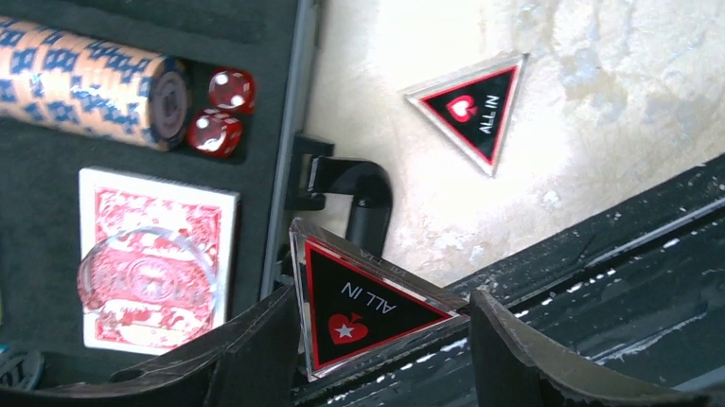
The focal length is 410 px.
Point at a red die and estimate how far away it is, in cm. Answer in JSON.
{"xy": [216, 127], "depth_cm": 18.3}
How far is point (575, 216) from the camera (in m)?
0.26
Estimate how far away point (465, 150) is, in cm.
23.6
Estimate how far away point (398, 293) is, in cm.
14.1
